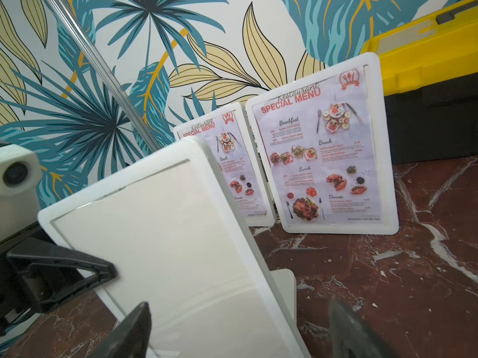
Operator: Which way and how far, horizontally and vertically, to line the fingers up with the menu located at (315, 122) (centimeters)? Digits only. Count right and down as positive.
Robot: 9.7, -3.0
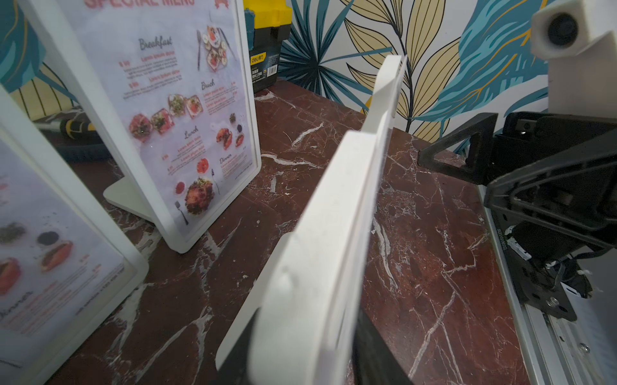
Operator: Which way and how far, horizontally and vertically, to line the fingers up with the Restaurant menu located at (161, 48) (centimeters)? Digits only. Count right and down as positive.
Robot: -11.0, -10.5
